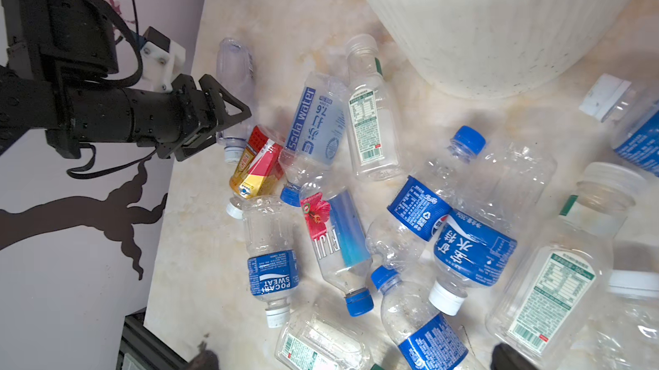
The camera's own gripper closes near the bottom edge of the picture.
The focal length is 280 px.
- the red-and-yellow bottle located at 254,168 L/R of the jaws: left
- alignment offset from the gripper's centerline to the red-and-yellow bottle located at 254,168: left 13.3 cm / down 4.6 cm
